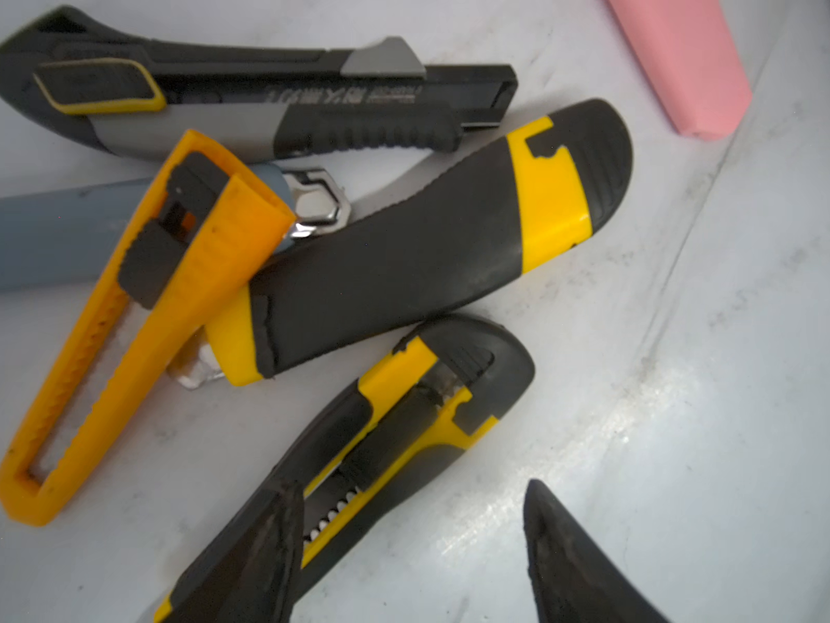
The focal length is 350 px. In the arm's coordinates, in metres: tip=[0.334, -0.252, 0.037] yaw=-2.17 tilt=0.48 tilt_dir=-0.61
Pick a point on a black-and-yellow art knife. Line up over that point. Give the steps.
Black-and-yellow art knife: at (407, 425)
Where the gripper would land: (415, 477)
Offset right in the image: about -0.002 m
Offset up in the image: about 0.016 m
Image right, in the arm's axes = (cos(yaw), sin(yaw)) = (cos(-2.17), sin(-2.17)) = (-0.564, -0.826)
Image up, in the arm's axes = (-sin(yaw), cos(yaw)) = (0.826, -0.564)
Move = offset right * image right + offset up * image up = -0.002 * (-0.564, -0.826) + 0.016 * (0.826, -0.564) = (0.014, -0.007) m
New position = tip + move = (0.334, -0.252) + (0.014, -0.007) = (0.348, -0.259) m
Length of the move = sqrt(0.014^2 + (-0.007)^2) = 0.016 m
Lined up before the move (within 0.02 m)? 0.016 < 0.02, so yes
